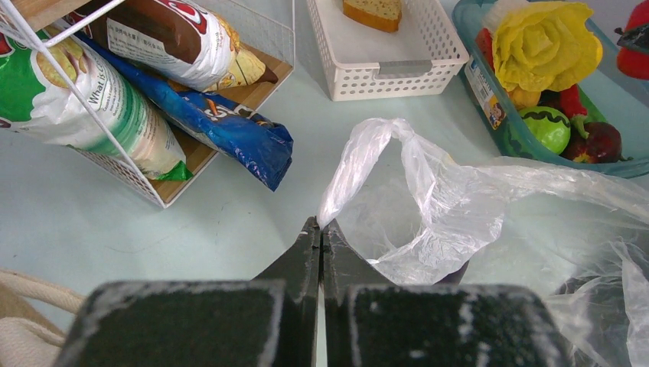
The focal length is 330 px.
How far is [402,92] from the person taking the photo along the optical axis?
0.530 meters

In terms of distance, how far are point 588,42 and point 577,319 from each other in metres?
0.363

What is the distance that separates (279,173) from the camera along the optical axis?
36.6 centimetres

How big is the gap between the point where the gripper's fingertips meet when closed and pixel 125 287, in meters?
0.117

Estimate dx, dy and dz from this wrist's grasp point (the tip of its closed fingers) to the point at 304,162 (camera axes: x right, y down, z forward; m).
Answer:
(-0.030, -0.049, 0.316)

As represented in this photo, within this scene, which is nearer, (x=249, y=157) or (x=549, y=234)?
(x=249, y=157)

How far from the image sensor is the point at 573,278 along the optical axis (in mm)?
418

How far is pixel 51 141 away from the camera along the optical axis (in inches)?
11.50

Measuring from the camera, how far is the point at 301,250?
0.103m

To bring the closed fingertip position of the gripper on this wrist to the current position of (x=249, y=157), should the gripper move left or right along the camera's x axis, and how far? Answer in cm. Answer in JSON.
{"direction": "left", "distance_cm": 7.9}

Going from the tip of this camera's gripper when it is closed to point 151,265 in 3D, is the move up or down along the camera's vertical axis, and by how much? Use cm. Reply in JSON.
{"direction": "down", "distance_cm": 7.6}

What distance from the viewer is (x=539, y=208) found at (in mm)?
461

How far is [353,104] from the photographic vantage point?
20.66 inches

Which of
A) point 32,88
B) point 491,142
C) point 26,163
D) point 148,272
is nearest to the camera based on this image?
point 32,88

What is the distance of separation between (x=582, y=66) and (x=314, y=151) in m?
0.397

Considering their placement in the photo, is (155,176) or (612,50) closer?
(155,176)

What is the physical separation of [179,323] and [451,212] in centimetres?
21.2

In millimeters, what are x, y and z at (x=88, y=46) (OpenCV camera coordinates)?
(-227, -131, 310)

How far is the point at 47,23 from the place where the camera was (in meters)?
0.211

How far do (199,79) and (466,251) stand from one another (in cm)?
33.8

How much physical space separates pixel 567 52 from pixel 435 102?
7.37 inches

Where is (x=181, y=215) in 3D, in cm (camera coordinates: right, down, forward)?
(-18.3, 4.0, 41.0)

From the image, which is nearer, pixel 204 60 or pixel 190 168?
pixel 204 60

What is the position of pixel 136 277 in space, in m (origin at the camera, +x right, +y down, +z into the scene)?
(-0.216, 0.106, 0.371)

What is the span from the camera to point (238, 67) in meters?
0.450

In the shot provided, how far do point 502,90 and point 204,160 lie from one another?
42.1 cm

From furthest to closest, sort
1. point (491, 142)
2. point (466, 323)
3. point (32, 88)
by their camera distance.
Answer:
1. point (491, 142)
2. point (32, 88)
3. point (466, 323)
